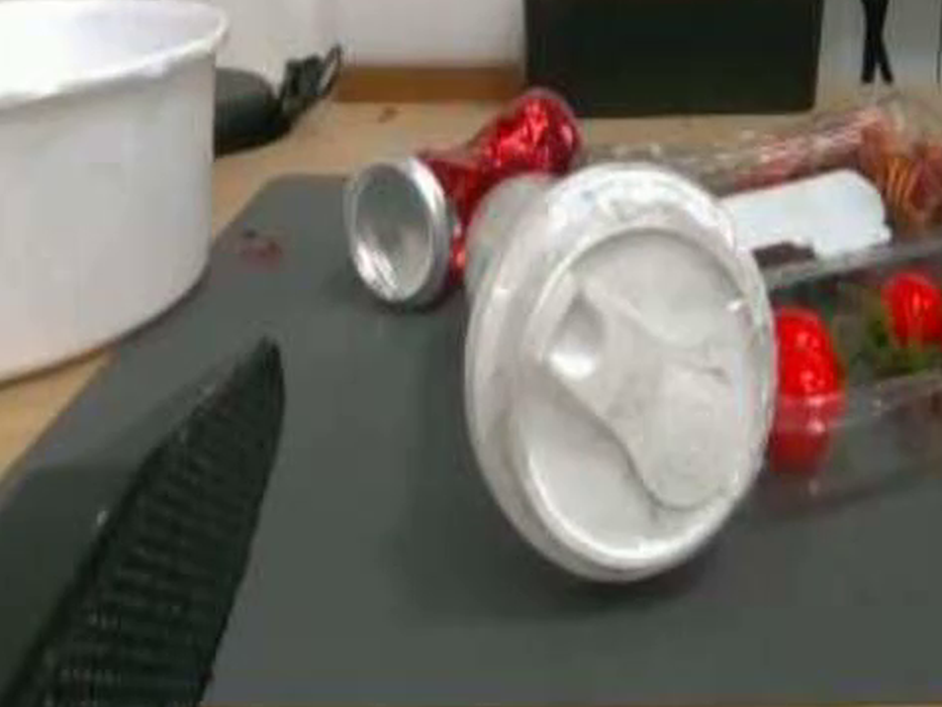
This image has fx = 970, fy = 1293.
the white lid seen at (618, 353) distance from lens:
0.263 metres
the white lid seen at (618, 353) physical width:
0.087 metres
